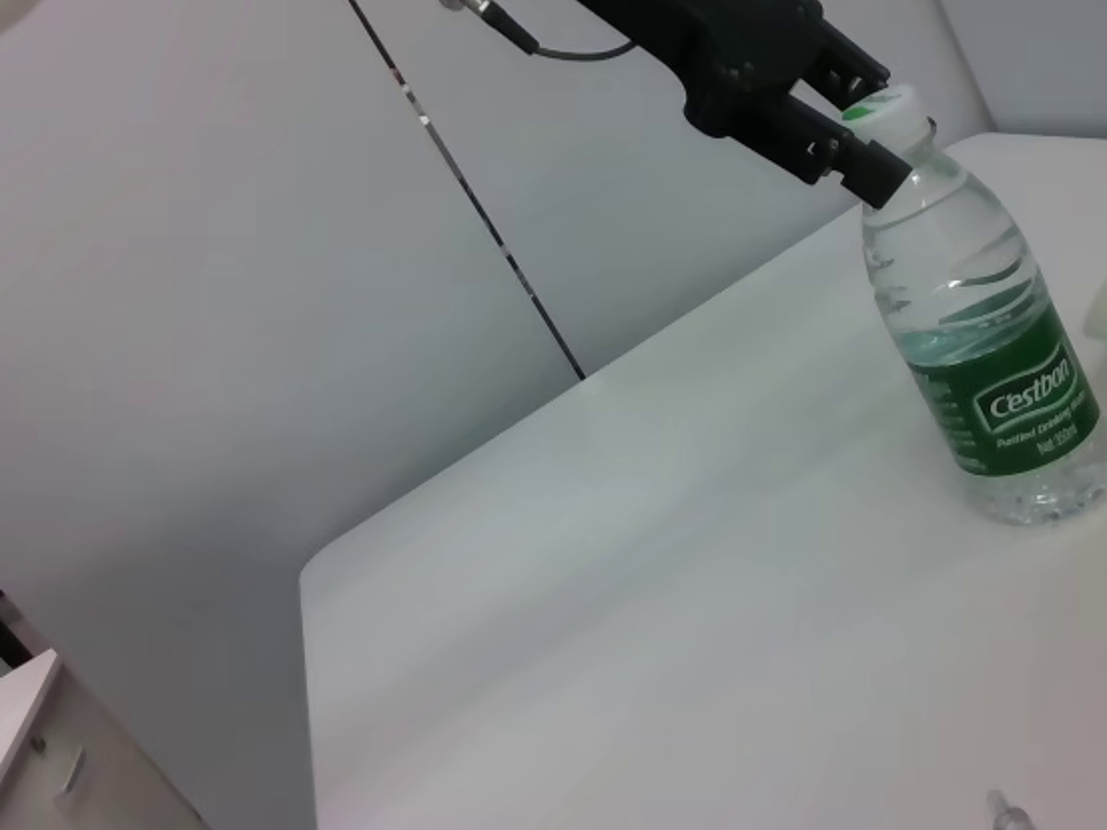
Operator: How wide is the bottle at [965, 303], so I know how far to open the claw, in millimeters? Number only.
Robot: 57
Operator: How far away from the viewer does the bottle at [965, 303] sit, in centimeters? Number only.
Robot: 44.3
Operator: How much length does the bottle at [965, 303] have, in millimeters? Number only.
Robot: 177
